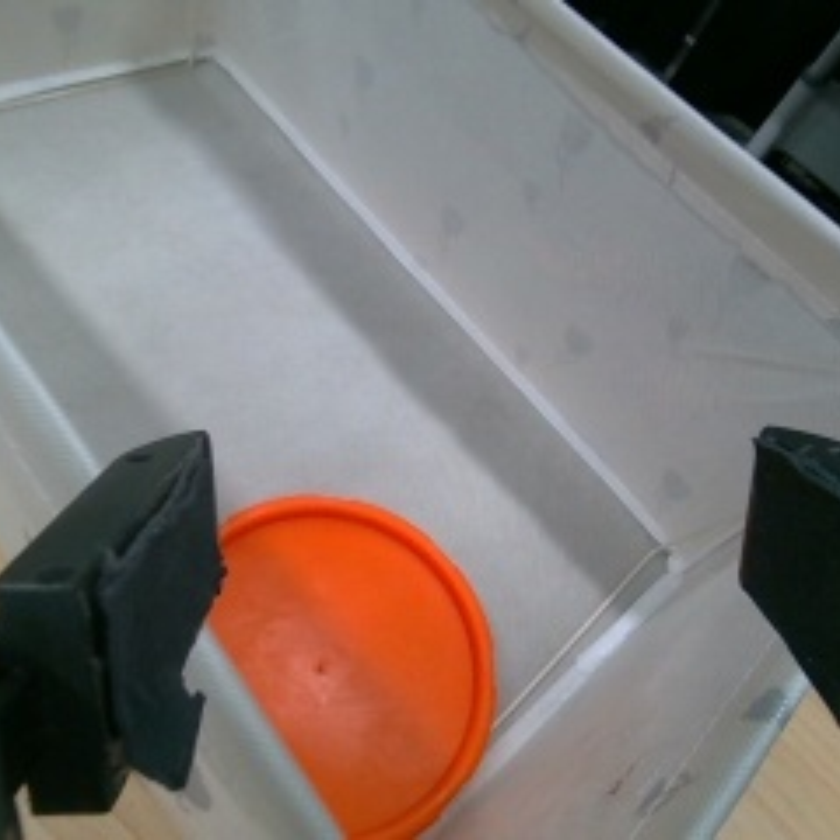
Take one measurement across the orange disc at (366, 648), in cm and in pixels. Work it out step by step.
True span ≈ 14.7 cm
Edge pixels: (273, 502), (458, 791)
Span in pixels = √((458 - 273)² + (791 - 502)²) = 343 px
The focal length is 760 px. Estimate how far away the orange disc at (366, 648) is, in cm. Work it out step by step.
Distance from the camera = focal length × true span / span in pixels = 760 × 14.7 / 343 = 32.6 cm
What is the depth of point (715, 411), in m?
0.365
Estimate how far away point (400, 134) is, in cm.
43.5
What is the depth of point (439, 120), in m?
0.411
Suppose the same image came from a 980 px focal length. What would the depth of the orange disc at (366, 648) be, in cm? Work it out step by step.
Distance from the camera = focal length × true span / span in pixels = 980 × 14.7 / 343 = 42.0 cm
